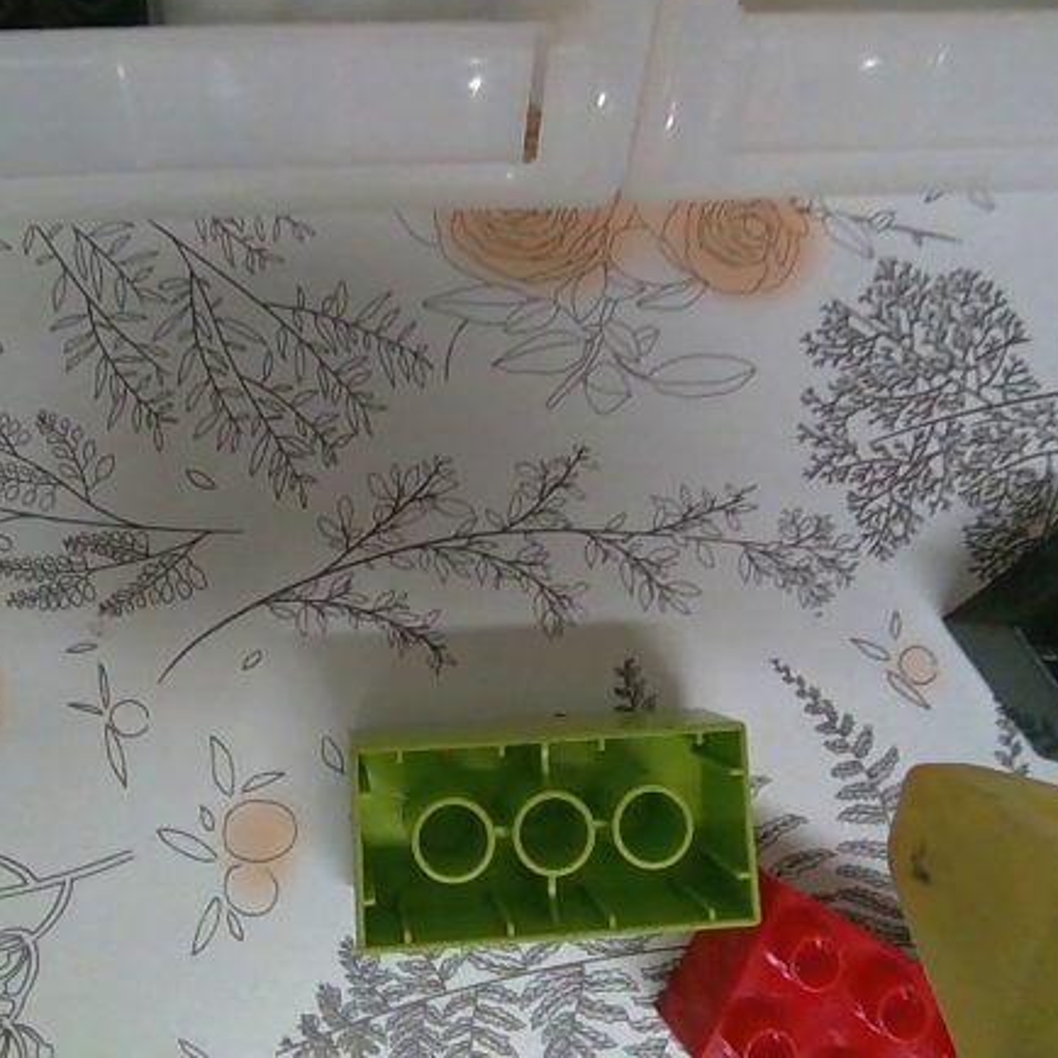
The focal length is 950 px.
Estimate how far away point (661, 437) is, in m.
0.180
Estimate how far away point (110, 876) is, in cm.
16.4
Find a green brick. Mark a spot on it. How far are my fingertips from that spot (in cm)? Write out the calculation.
Where the fingertips would meet: pixel (416, 821), depth ≈ 9.4 cm
Green brick: pixel (561, 827), depth ≈ 15.3 cm
Ahead = object depth − fingertip depth = 15.3 − 9.4 = 5.9 cm
Right of the fingertips ≈ 2.5 cm
Down from the fingertips ≈ 2.3 cm
Total distance = √(ahead² + right² + down²) = √(5.9² + 2.5² + 2.3²) = 6.8 cm
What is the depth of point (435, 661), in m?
0.172
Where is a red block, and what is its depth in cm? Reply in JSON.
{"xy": [793, 986], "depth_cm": 15.2}
